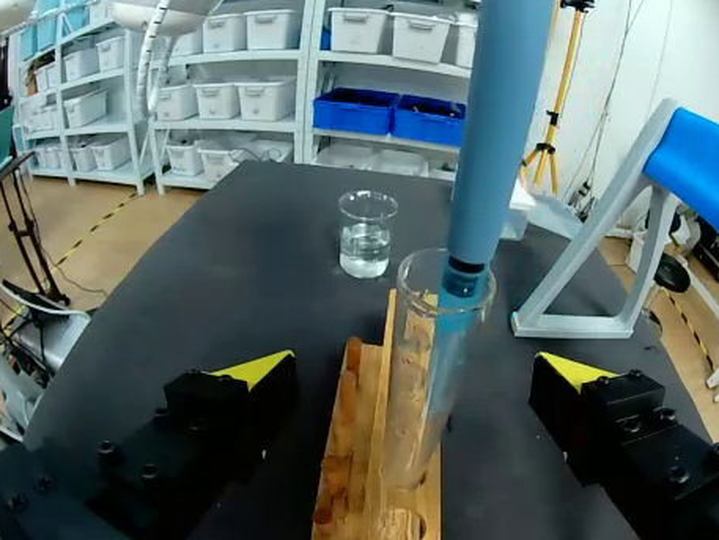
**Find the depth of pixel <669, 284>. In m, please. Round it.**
1.03

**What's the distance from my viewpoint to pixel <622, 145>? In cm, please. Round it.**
184

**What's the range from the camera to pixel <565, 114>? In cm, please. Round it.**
181

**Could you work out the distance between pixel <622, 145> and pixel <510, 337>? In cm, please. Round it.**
260

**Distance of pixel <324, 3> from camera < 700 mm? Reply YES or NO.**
NO

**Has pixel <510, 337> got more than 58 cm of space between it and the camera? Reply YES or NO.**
NO

